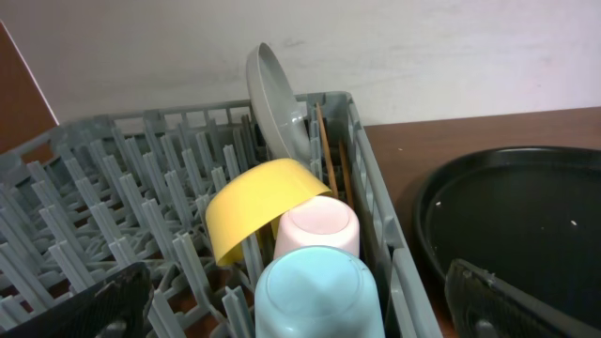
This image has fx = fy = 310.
- the surface at column 481, row 291 → the surface at column 293, row 28 length (cm): 54.1
- more distant of the surface at column 328, row 303 / the surface at column 542, row 185: surface at column 542, row 185
- the surface at column 471, row 93 z-depth (cm): 57.5
- depth at the surface at column 525, row 49 (cm): 53.2
- the surface at column 546, row 200 camera distance (cm): 35.6
- the surface at column 481, row 291 z distance from camera (cm): 7.8
- the surface at column 293, row 28 camera distance (cm): 53.6
